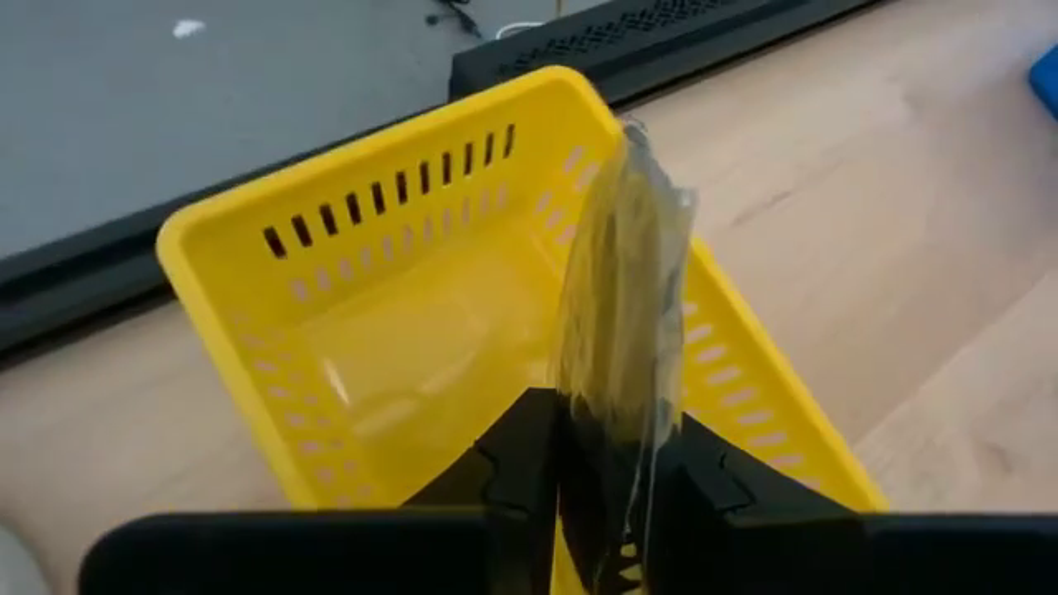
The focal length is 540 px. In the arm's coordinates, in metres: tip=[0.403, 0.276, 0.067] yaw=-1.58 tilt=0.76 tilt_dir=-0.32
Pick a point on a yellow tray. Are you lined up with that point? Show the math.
Yellow tray: at (356, 314)
Spot straight below the gripper: (509, 437)
Error right in the image ≈ -0.049 m
Error up in the image ≈ 0.035 m
Image right, in the arm's axes = (cos(yaw), sin(yaw)) = (cos(-1.58), sin(-1.58)) = (-0.009, -1.000)
Image up, in the arm's axes = (-sin(yaw), cos(yaw)) = (1.000, -0.009)
Move = error right · image right + error up · image up = -0.049 · (-0.009, -1.000) + 0.035 · (1.000, -0.009) = (0.035, 0.049) m
New position = tip + move = (0.403, 0.276) + (0.035, 0.049) = (0.438, 0.325) m
Length of the move = √(0.035² + 0.049²) = 0.060 m
Lined up (within 0.02 m)? 0.060 ≥ 0.02, so no
